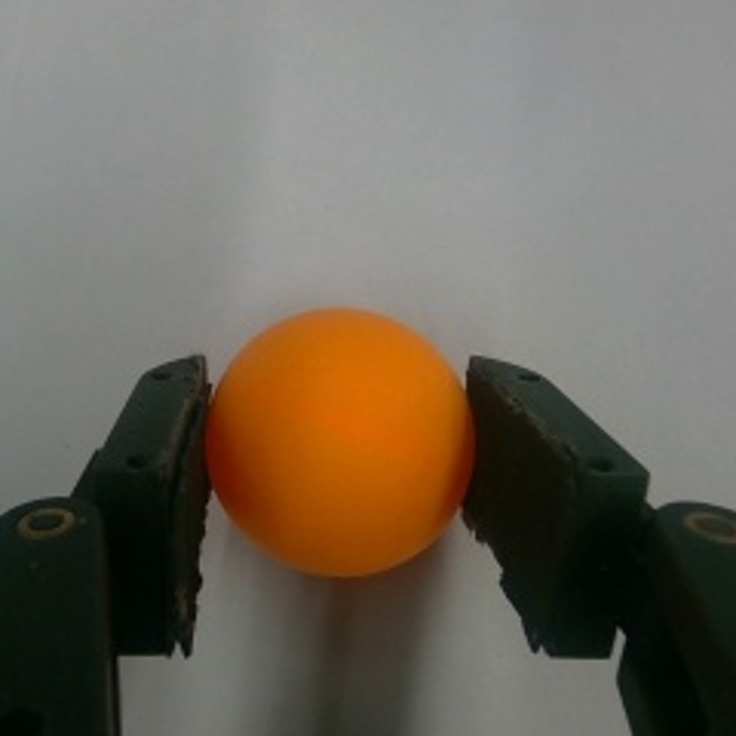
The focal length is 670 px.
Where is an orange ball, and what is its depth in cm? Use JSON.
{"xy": [338, 443], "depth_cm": 7.6}
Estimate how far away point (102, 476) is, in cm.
7.0
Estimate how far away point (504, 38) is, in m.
0.136
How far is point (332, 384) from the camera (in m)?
0.078
